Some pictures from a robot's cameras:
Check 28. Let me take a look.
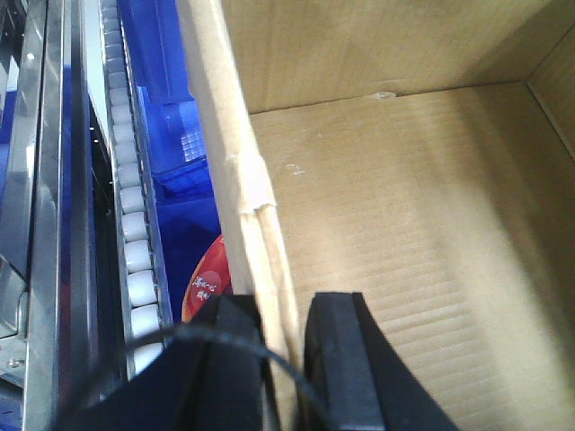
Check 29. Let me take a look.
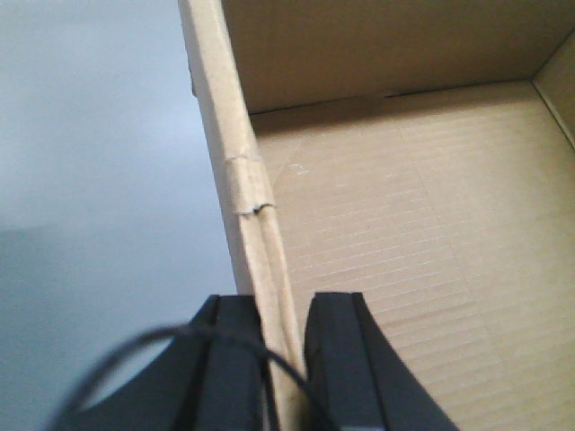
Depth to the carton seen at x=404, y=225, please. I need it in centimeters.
About 32.5 centimeters from the camera.
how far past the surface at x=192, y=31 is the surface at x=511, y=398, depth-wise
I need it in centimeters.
The surface at x=511, y=398 sits 15.0 centimeters further back.
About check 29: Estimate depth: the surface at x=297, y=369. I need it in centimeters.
Close to 9.3 centimeters.
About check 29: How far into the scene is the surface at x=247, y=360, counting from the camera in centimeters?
The camera is 8.4 centimeters from the surface at x=247, y=360.
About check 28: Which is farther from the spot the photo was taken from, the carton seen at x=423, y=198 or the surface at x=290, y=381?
I think the carton seen at x=423, y=198.
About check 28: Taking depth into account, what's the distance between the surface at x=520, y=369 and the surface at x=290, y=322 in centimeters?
About 26.3 centimeters.
